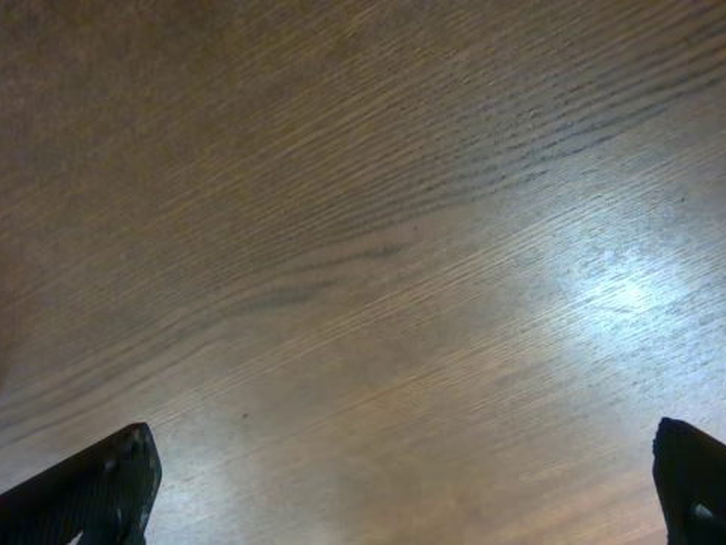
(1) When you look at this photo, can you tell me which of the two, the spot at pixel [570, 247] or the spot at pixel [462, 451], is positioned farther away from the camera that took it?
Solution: The spot at pixel [462, 451], it's more distant.
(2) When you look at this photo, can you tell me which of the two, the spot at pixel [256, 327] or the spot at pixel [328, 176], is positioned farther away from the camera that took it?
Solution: The spot at pixel [256, 327], it's more distant.
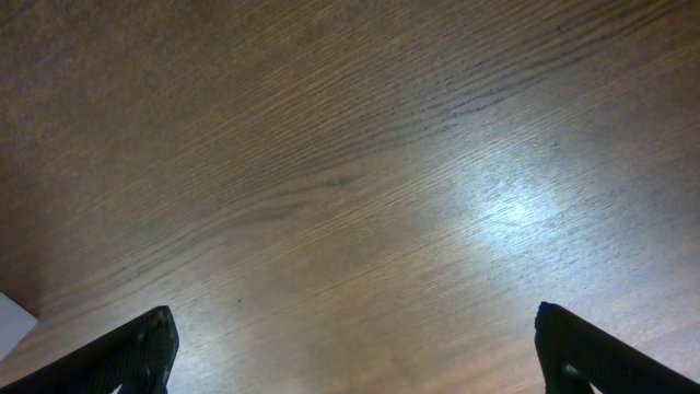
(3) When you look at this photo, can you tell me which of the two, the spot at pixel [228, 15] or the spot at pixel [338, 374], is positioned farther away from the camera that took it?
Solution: The spot at pixel [338, 374], it's more distant.
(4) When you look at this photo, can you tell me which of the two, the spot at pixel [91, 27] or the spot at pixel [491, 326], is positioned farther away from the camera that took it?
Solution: The spot at pixel [491, 326], it's more distant.
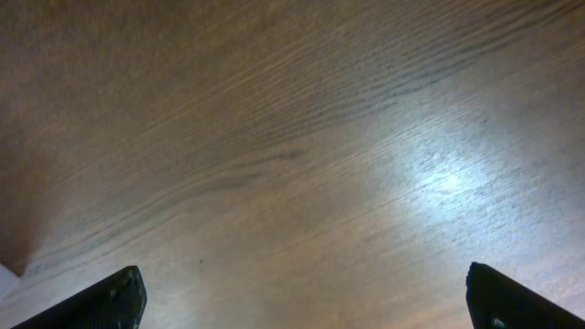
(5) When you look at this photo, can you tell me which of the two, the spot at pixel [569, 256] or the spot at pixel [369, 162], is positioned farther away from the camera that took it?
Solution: The spot at pixel [569, 256], it's more distant.
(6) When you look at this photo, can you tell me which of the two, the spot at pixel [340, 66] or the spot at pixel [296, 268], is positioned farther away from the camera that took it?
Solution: The spot at pixel [296, 268], it's more distant.
